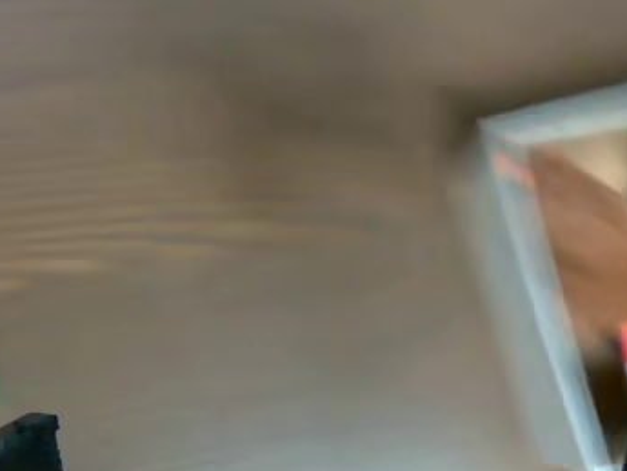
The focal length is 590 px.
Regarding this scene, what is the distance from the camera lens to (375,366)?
389 mm

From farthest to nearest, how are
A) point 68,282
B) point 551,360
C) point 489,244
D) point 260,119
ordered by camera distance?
1. point 260,119
2. point 68,282
3. point 489,244
4. point 551,360

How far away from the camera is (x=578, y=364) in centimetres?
38.4

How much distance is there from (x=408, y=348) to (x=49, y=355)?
9.24 inches

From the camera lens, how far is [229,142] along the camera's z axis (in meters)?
0.42

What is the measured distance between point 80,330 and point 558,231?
30.4cm

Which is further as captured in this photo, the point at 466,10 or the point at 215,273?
the point at 466,10

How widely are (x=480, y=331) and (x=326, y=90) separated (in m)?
0.20

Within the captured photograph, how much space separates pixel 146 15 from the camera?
443 mm

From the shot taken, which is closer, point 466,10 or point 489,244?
point 489,244

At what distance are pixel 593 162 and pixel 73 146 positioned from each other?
0.37 meters

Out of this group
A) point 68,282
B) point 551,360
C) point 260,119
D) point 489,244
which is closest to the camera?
point 551,360

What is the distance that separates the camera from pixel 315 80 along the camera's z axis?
0.43m

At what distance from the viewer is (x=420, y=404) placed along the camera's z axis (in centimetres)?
38.4

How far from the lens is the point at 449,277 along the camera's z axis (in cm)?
40.2

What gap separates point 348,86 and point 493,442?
10.47 inches

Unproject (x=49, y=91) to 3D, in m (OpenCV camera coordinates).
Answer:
(-0.189, -0.103, 0.430)

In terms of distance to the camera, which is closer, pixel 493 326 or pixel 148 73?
pixel 493 326

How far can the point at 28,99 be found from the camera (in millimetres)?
428

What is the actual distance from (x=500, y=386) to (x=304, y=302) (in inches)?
5.58

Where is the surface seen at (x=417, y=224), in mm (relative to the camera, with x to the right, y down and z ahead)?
(72, -8, 410)

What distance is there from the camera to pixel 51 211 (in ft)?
1.35

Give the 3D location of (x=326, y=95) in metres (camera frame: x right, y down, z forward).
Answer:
(0.010, -0.102, 0.430)
